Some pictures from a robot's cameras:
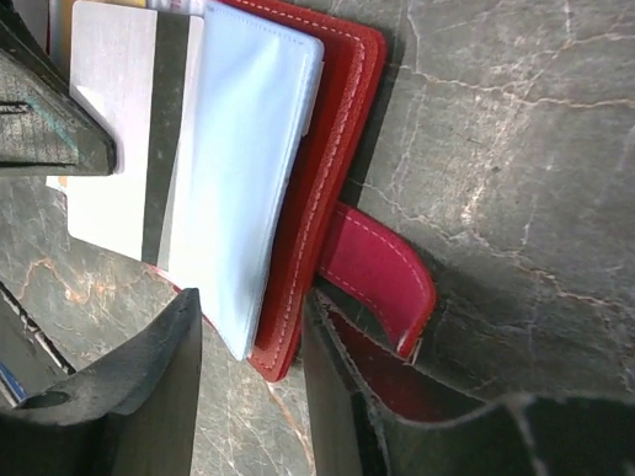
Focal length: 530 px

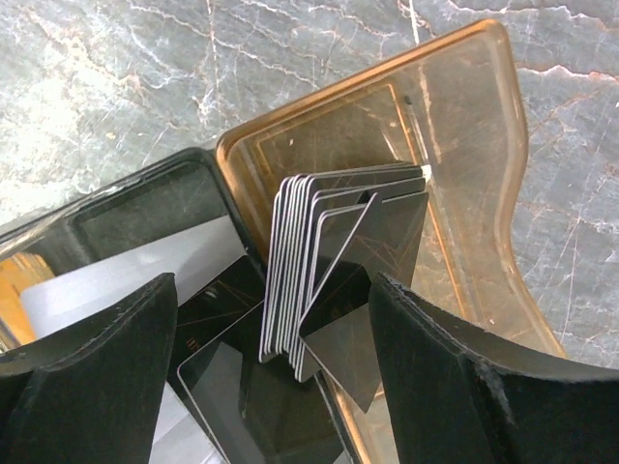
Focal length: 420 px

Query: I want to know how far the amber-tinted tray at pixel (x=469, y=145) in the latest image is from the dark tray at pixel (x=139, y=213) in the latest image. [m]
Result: I get 0.142 m.
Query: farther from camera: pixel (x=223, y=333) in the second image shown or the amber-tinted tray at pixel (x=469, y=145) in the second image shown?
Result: The amber-tinted tray at pixel (x=469, y=145) in the second image shown lies farther out.
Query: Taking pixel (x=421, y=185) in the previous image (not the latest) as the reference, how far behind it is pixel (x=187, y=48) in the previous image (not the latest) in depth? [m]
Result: Roughly 0.028 m.
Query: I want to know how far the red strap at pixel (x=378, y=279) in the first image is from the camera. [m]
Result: Close to 0.134 m.
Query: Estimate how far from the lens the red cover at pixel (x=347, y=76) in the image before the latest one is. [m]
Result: Depth: 0.125 m.
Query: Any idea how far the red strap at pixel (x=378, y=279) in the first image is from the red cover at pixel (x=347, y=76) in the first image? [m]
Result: Around 0.049 m.
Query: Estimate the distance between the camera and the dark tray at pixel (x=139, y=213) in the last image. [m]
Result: It's roughly 0.168 m from the lens.
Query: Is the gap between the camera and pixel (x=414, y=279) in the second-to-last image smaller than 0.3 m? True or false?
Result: True
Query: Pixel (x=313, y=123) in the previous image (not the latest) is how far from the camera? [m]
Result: 0.133 m or so.
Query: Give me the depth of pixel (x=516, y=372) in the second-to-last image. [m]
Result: It's about 0.121 m away.
